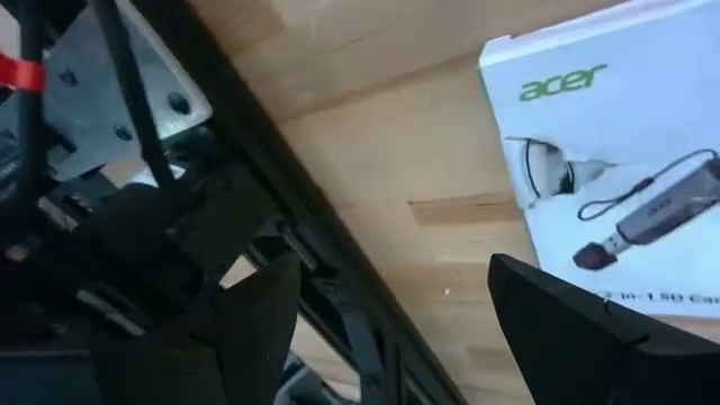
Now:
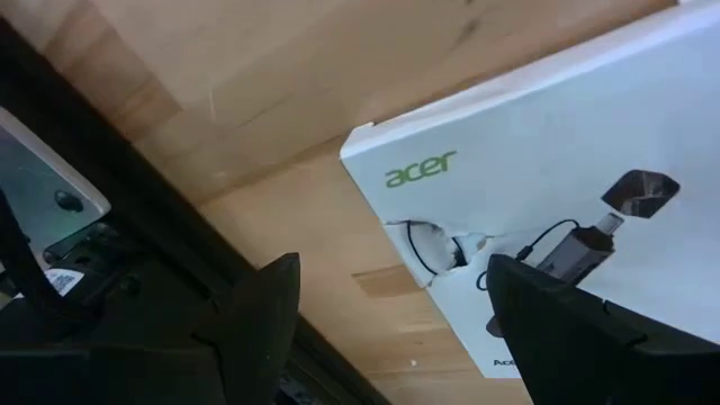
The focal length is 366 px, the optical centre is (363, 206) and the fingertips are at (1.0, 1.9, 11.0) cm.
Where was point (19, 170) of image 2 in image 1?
[144, 70]
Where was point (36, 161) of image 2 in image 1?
[159, 62]
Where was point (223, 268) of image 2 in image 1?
[293, 184]
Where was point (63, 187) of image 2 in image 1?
[177, 90]
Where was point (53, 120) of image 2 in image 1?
[171, 28]
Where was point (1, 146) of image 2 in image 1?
[135, 44]
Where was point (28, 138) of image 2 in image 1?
[156, 41]
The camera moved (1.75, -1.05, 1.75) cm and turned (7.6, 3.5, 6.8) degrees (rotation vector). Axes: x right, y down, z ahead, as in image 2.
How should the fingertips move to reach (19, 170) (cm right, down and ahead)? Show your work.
Match in image 1: (144, 70)
Lens distortion: small
Without the rotation = (144, 70) rotated by (-7.6, -3.5, -6.8) degrees = (109, 146)
Disparity in x = 109 - 19 = 90 px
Pixels from centre = 109 - 363 = -254 px
Depth = (focal length × move right - pixels from centre × move ahead) / disparity = (366 × 1.75 - (-254) × 1.75) / 90 = (640.5 - (-444.5)) / 90 = 1085 / 90 = 12.1 cm
Right of the camera = (x - centre x) × depth / focal length = (19 - 363) × 12.1 / 366 = -11.4 cm
Down from the camera = (y - centre y) × depth / focal length = (170 - 206) × 12.1 / 366 = -1.2 cm
Offset = (right, down, depth) - fingertips = (-11.4, -1.2, 12.1) - (1.0, 1.9, 11.0) = (-12.4, -3.1, 1.1) cm
Would closing now pinch that exact spot? no
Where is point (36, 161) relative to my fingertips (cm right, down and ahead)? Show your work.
Match in image 1: (159, 62)
Lens distortion: small
Without the rotation = (159, 62) rotated by (-7.6, -3.5, -6.8) degrees = (124, 137)
Disparity in x = 124 - 36 = 88 px
Pixels from centre = 124 - 363 = -239 px
Depth = (focal length × move right - pixels from centre × move ahead) / disparity = (366 × 1.75 - (-239) × 1.75) / 88 = (640.5 - (-418.25)) / 88 = 1058.75 / 88 = 12.0 cm
Right of the camera ≈ -10.9 cm
Down from the camera ≈ -1.5 cm
Offset = (right, down, depth) - fingertips = (-10.9, -1.5, 12.0) - (1.0, 1.9, 11.0) = (-11.9, -3.4, 1.0) cm
Would closing now pinch that exact spot? no
